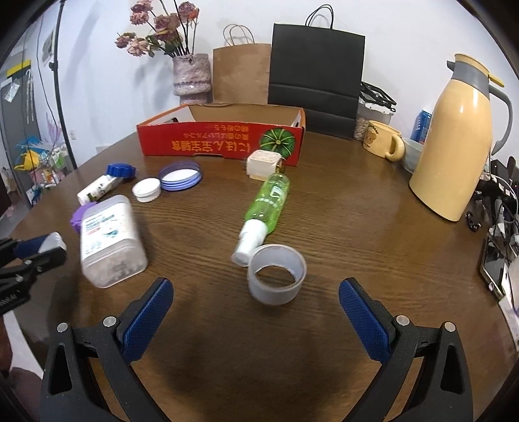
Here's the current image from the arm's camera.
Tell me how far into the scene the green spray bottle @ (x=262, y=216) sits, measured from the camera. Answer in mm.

From the viewpoint of this photo, the green spray bottle @ (x=262, y=216) is 189 millimeters away.

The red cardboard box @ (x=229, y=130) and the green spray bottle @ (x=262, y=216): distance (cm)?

Between the red cardboard box @ (x=229, y=130) and the green spray bottle @ (x=262, y=216), the distance is 19.0 centimeters.

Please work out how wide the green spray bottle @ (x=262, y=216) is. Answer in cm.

In reality, the green spray bottle @ (x=262, y=216) is 3.1 centimeters wide.

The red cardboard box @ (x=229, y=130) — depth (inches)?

The red cardboard box @ (x=229, y=130) is at a depth of 12.0 inches.

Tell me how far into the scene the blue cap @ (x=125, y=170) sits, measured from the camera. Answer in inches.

The estimated depth of the blue cap @ (x=125, y=170) from the camera is 10.4 inches.

